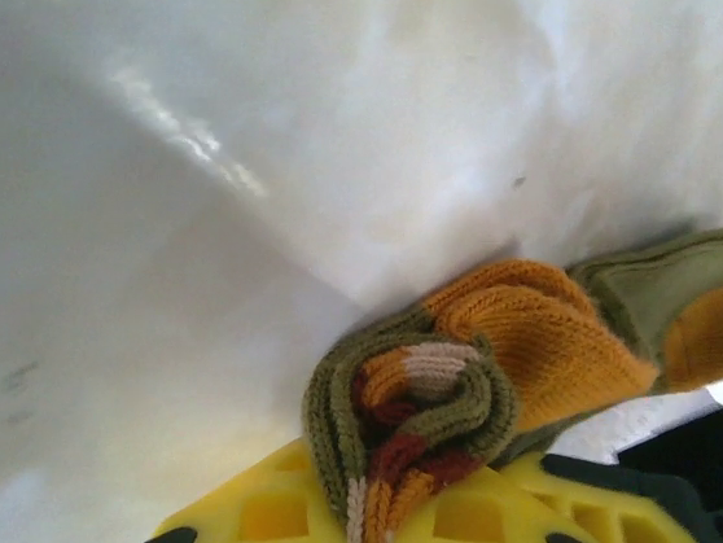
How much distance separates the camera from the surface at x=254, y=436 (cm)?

8.7cm

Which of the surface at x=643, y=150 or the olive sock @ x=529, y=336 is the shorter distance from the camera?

The olive sock @ x=529, y=336

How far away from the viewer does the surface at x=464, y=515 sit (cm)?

7.0cm

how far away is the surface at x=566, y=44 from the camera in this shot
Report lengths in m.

0.078m

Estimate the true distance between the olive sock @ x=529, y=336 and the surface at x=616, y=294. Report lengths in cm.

4.6cm

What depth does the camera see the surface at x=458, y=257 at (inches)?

3.7in

